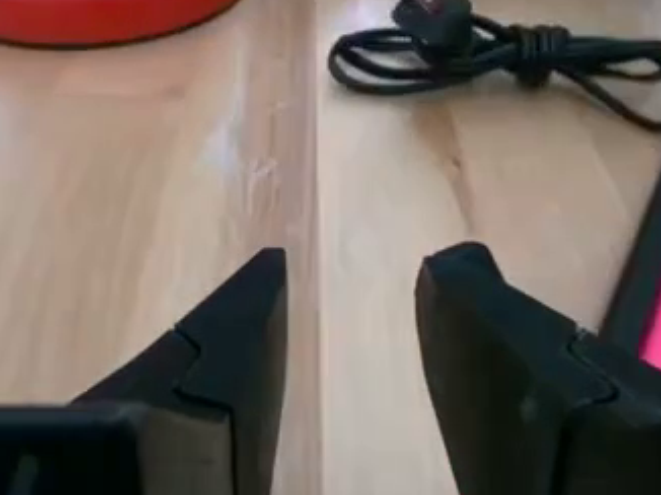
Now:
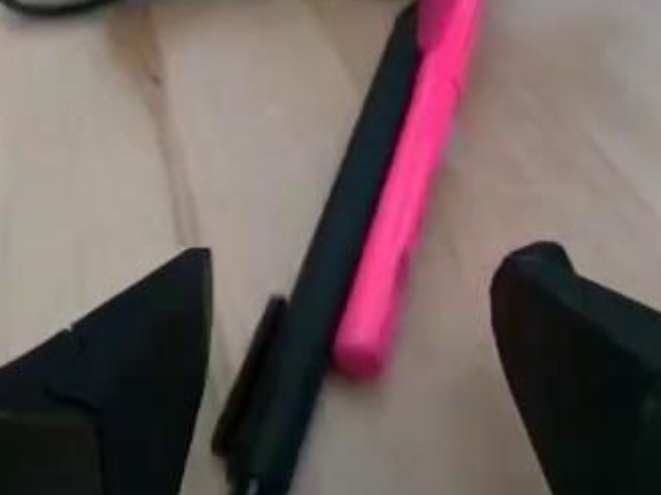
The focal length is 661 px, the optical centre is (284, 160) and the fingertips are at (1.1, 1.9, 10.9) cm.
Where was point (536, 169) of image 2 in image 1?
out of view
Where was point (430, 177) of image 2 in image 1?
out of view
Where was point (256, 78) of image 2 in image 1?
[540, 178]
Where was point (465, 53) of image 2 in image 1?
out of view
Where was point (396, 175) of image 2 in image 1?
out of view
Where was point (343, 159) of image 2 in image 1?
[624, 266]
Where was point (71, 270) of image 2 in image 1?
[399, 298]
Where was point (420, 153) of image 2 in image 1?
out of view
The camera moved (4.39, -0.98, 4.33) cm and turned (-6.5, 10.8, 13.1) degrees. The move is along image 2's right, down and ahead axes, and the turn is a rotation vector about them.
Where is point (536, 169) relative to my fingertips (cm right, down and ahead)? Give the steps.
In image 1: out of view, so can't triangulate
Estimated depth ≈ 14.6 cm
Right of the camera = (x − centre x) × depth ÷ focal length = (536 − 284) × 14.6 ÷ 661 = 5.6 cm
Down from the camera = (y − centre y) × depth ÷ focal length = (169 − 160) × 14.6 ÷ 661 = 0.2 cm
Offset = (right, down, depth) − fingertips = (5.6, 0.2, 14.6) − (1.1, 1.9, 10.9) = (4.5, -1.7, 3.7) cm
Would the fingertips close on that exact spot? no
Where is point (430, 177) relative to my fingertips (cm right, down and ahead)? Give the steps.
In image 1: out of view, so can't triangulate
Estimated depth ≈ 13.6 cm
Right of the camera = (x − centre x) × depth ÷ focal length = (430 − 284) × 13.6 ÷ 661 = 3.0 cm
Down from the camera = (y − centre y) × depth ÷ focal length = (177 − 160) × 13.6 ÷ 661 = 0.3 cm
Offset = (right, down, depth) − fingertips = (3.0, 0.3, 13.6) − (1.1, 1.9, 10.9) = (1.9, -1.6, 2.7) cm
Would the fingertips close on that exact spot? no
